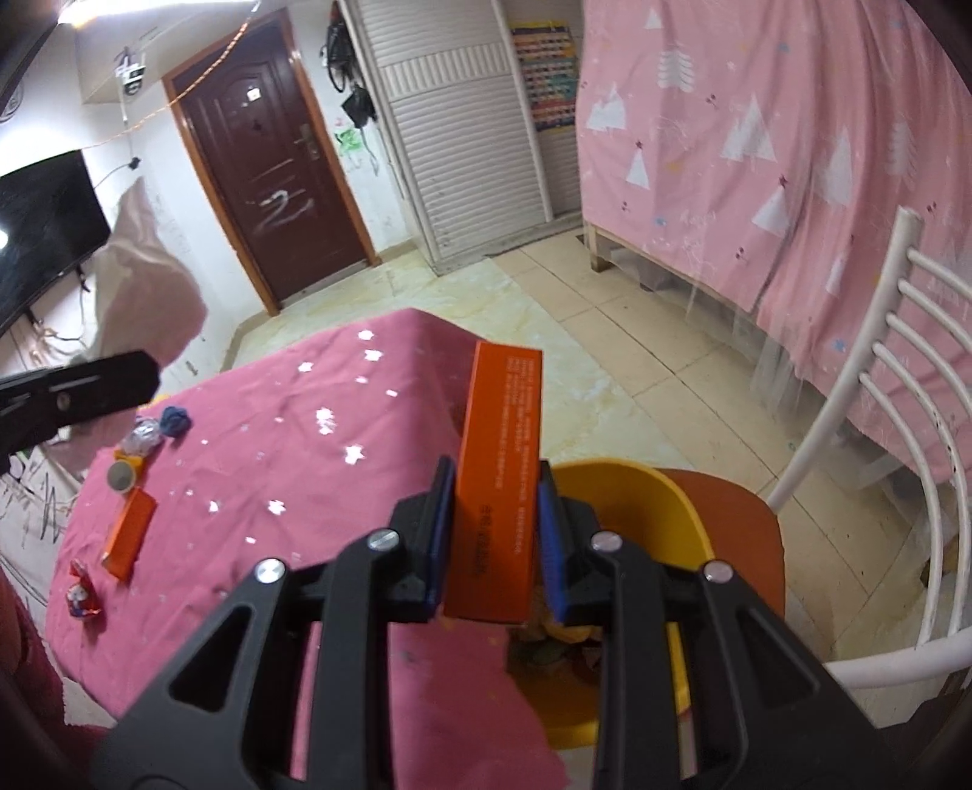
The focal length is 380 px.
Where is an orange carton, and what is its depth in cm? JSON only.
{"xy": [491, 558], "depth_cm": 9.2}
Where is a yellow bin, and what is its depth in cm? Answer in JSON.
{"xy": [636, 503], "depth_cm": 31.0}
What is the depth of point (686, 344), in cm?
125.8
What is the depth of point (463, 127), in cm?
159.5
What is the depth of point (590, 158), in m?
1.320
